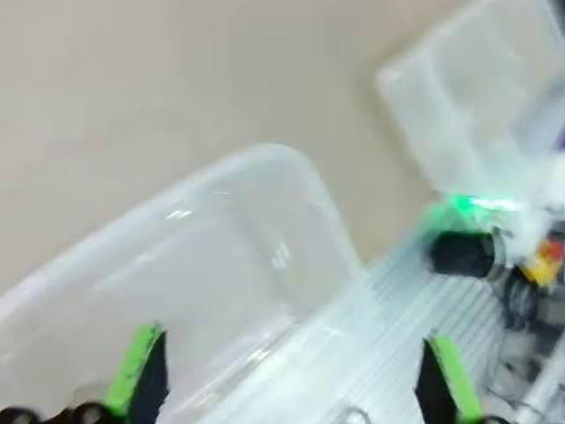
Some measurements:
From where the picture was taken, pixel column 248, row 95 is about 44.1 centimeters away.
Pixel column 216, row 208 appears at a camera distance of 42.6 centimeters.
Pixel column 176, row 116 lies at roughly 40.8 centimeters from the camera.
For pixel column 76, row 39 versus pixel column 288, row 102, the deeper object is pixel column 288, row 102.
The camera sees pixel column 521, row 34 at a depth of 67.7 centimeters.
